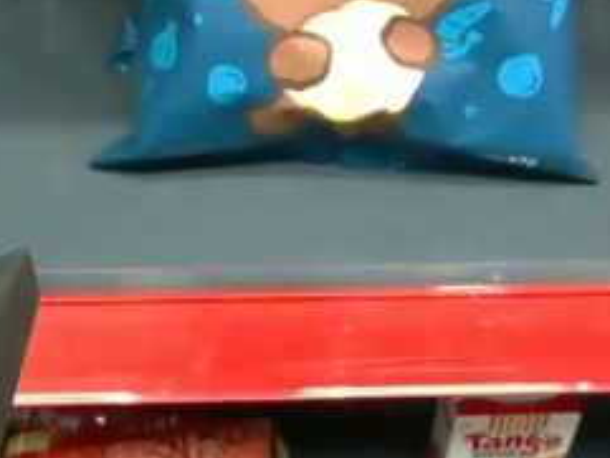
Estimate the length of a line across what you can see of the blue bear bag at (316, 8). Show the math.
Real span: about 17.4 cm
Endpoints: (137, 4), (572, 16)
Span in pixels = sqrt((572 - 137)^2 + (16 - 4)^2) = 435 px
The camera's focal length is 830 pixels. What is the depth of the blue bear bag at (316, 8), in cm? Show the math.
Distance = focal length * real span / span in pixels = 830 * 17.4 / 435 = 33.2 cm
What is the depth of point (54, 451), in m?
0.61
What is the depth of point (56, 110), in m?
0.39
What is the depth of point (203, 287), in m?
0.30
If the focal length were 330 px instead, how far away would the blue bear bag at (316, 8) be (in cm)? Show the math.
Distance = focal length * real span / span in pixels = 330 * 17.4 / 435 = 13.2 cm
